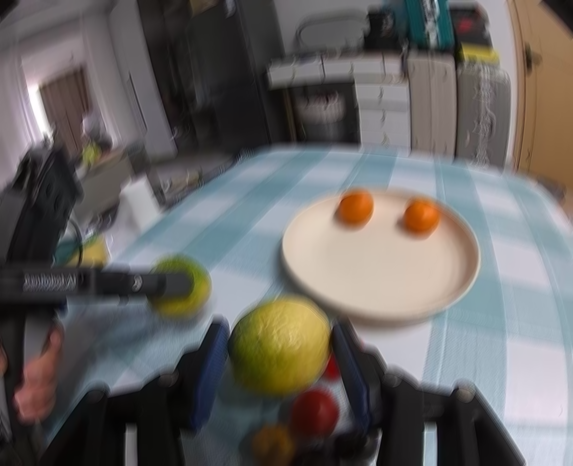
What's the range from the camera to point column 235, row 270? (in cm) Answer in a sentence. Looking through the camera, point column 235, row 270 is about 24.6 cm away.
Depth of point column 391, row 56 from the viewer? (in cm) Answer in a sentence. The depth of point column 391, row 56 is 134.8 cm.
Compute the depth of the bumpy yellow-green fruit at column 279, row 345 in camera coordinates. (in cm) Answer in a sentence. Relative to the camera, the bumpy yellow-green fruit at column 279, row 345 sits at a depth of 9.6 cm.
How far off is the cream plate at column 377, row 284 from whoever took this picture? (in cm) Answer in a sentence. From the viewpoint of this photo, the cream plate at column 377, row 284 is 20.0 cm away.
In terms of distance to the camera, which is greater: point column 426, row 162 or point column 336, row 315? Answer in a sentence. Of point column 426, row 162 and point column 336, row 315, the camera is farther from point column 426, row 162.
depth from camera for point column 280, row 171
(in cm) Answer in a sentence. Measured from the camera, point column 280, row 171 is 44.6 cm away.
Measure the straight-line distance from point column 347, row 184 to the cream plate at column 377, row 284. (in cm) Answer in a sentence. The estimated distance from the cream plate at column 377, row 284 to point column 347, row 184 is 20.2 cm.
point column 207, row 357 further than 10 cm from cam No
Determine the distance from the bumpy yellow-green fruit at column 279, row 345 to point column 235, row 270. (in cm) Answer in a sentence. The Euclidean distance from the bumpy yellow-green fruit at column 279, row 345 to point column 235, row 270 measures 15.7 cm.
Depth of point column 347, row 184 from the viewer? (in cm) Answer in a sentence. Seen from the camera, point column 347, row 184 lies at a depth of 36.6 cm.
